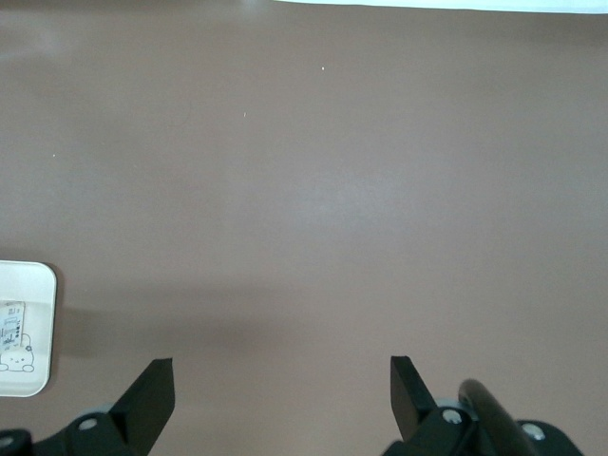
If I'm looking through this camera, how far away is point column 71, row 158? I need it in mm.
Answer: 609 millimeters
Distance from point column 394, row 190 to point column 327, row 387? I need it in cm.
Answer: 35.4 centimeters
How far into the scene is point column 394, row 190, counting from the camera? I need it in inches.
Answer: 24.8 inches
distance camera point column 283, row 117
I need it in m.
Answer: 0.624 meters
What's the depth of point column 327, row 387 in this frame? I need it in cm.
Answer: 62.2 centimeters
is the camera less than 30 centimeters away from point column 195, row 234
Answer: no
